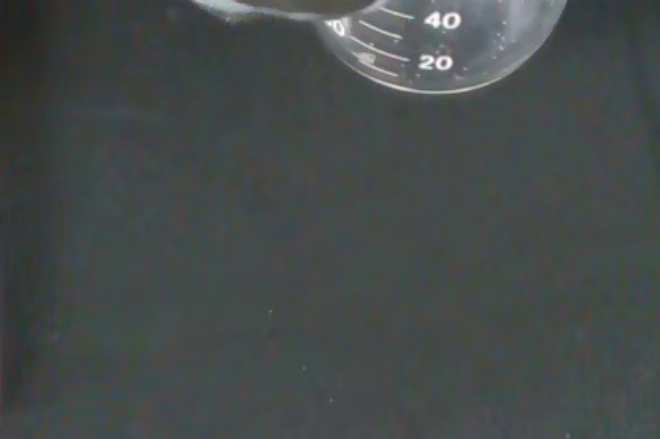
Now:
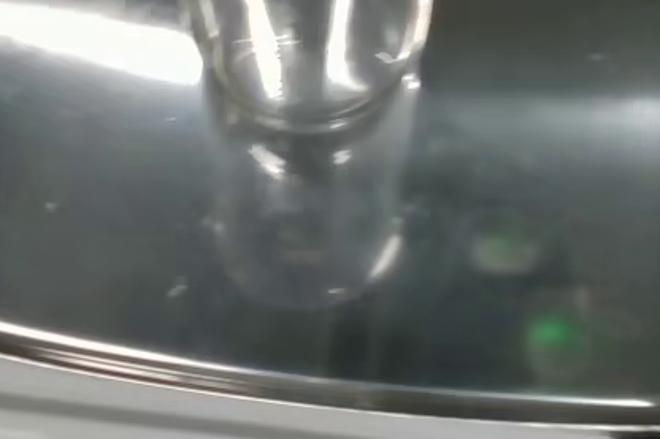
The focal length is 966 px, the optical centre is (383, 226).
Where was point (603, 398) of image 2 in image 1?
out of view
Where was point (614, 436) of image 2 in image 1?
out of view
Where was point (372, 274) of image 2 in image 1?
out of view
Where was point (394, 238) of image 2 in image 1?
out of view
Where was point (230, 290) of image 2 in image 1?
out of view
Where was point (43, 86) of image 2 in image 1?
out of view
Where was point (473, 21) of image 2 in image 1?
out of view
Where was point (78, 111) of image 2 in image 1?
out of view
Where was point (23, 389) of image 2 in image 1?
out of view
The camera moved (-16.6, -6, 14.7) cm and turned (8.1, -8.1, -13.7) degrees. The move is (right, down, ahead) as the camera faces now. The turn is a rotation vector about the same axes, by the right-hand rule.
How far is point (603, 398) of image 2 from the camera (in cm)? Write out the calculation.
In image 1: out of view, so can't triangulate
Estimated depth ≈ 18.0 cm
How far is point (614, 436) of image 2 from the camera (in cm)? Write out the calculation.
In image 1: out of view, so can't triangulate
Estimated depth ≈ 18.6 cm
